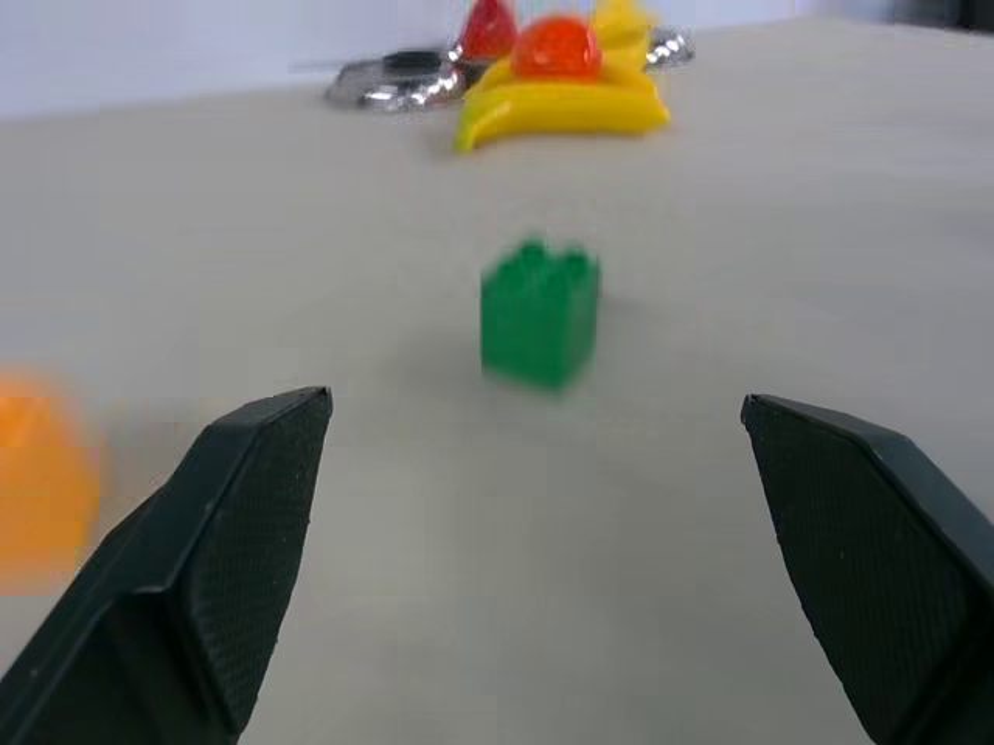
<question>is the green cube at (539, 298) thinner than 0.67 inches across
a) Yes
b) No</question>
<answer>b</answer>
